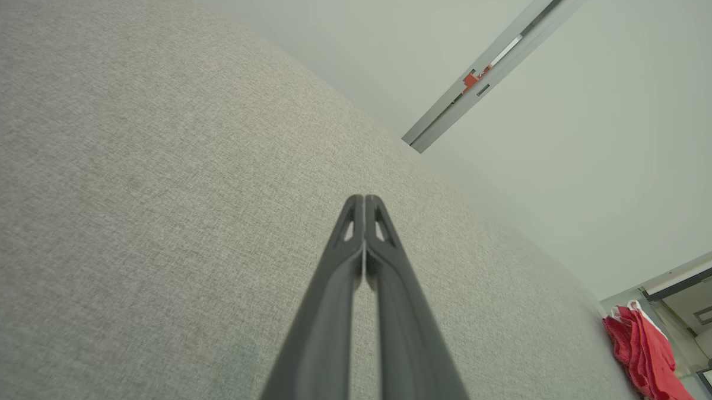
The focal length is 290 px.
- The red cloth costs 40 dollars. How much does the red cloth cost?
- 40 dollars
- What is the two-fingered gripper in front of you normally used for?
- Grasping and holding objects
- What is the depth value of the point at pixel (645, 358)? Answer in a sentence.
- The camera is 42.9 cm from the point at pixel (645, 358).
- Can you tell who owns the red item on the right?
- No, the photo can't show that
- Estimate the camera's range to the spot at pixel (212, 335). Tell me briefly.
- Depth: 15.2 cm.
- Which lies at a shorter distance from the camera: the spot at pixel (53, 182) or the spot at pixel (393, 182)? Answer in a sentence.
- I'd say the spot at pixel (53, 182).
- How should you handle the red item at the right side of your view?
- Pinch a fold of it gently between your fingers and lift slowly so it doesn't snag.
